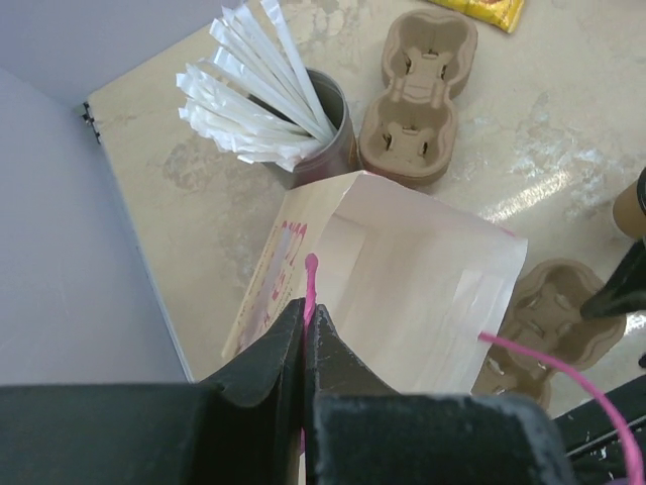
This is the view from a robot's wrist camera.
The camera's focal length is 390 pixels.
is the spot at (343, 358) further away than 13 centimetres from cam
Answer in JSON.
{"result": false}
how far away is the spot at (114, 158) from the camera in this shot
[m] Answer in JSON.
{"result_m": 0.593}
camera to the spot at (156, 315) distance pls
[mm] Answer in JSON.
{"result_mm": 527}
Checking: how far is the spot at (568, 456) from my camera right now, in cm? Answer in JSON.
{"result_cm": 42.4}
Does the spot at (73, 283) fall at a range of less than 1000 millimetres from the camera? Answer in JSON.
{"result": true}
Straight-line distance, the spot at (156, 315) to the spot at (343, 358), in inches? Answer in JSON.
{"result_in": 19.7}
